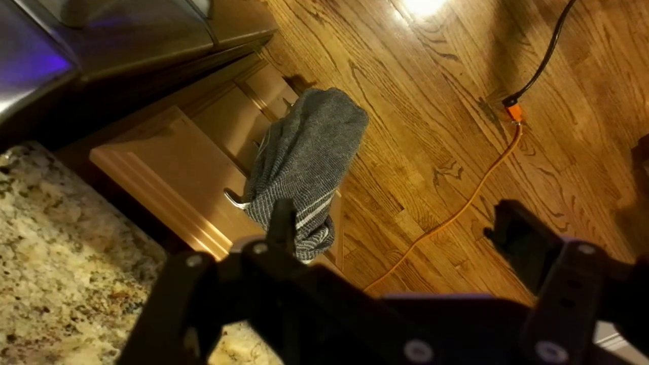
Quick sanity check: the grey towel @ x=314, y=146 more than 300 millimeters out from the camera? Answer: Yes
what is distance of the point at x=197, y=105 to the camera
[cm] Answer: 52.7 centimeters
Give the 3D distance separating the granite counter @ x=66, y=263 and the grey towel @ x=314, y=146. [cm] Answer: 30.9 centimeters
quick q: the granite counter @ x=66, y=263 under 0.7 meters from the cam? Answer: Yes
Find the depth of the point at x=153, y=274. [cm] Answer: 29.3 centimeters
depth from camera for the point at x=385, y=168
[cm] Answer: 122.5 centimeters
